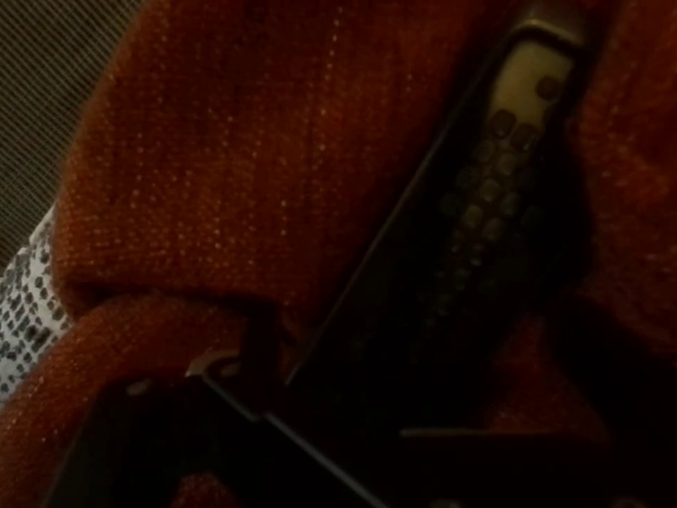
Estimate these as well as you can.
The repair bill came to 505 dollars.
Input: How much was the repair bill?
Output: The repair bill was 505 dollars.
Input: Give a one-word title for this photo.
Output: Fabric
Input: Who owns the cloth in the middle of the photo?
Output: Can't tell from the photo
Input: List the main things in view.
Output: Reddish-orange cloth, dark gripper parts, patterned fabric, grey woven surface
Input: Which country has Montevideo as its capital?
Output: Uruguay
Input: How far off is the blanket at <235, 155> from whoever took this picture? [centimetres]
Output: 15.4
